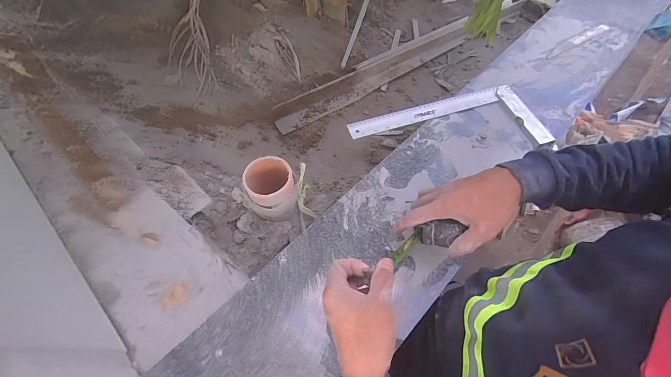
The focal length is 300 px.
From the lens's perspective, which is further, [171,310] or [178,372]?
[171,310]

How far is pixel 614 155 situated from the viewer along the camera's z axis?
352mm

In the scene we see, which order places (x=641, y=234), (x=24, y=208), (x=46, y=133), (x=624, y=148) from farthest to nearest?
(x=46, y=133)
(x=24, y=208)
(x=624, y=148)
(x=641, y=234)

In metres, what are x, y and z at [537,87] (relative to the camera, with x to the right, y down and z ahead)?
(0.447, -0.223, 0.668)

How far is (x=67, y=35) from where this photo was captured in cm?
93.1

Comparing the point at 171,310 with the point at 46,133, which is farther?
the point at 46,133

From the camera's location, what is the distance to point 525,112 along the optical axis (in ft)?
1.99

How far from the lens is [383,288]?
308 millimetres

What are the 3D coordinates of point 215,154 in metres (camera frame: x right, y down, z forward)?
(-0.275, -0.078, 0.690)

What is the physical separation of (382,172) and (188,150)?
458 mm

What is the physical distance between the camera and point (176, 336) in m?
0.43

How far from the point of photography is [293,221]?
567 millimetres

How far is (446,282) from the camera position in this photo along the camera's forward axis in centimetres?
44.2

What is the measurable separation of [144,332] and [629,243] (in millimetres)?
576

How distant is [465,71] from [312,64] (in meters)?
0.43

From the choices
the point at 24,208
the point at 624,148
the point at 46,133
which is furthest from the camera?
the point at 46,133

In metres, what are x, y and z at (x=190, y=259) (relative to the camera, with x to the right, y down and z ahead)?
(-0.237, 0.116, 0.491)

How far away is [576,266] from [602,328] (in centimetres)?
7.9

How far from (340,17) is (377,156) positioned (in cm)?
46.6

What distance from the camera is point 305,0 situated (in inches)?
30.44

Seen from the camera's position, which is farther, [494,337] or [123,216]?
[123,216]

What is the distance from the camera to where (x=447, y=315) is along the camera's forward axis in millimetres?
409

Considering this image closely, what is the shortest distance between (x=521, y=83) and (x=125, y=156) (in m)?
0.86
